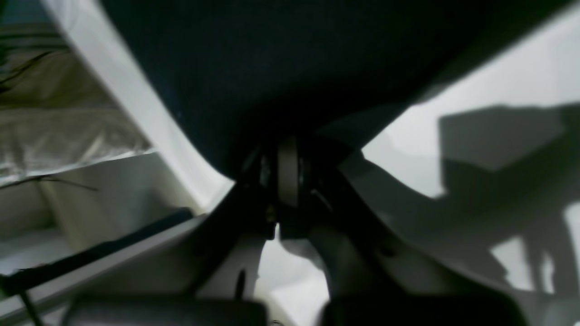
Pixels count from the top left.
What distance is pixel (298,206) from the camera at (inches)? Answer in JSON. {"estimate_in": 3.7}
